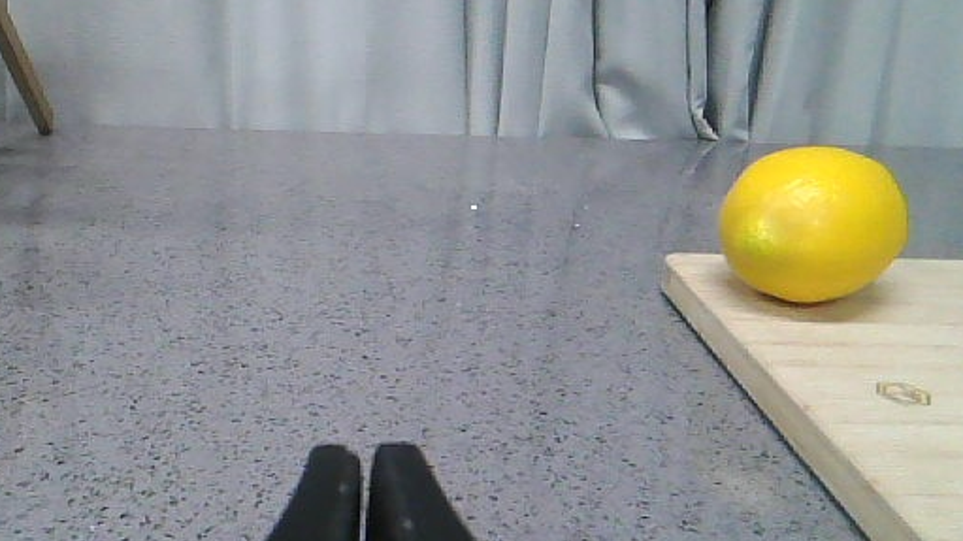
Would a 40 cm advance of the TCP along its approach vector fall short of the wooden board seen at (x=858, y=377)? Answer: No
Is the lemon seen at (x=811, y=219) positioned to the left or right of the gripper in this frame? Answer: Right
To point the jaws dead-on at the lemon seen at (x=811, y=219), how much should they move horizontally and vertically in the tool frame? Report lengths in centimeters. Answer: Right by 17.6 cm, then down by 4.5 cm
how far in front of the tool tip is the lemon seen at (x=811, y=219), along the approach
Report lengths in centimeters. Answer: 24.3 cm
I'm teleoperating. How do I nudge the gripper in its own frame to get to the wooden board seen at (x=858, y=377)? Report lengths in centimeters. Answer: Right by 17.7 cm, then down by 8.8 cm, then forward by 19.5 cm
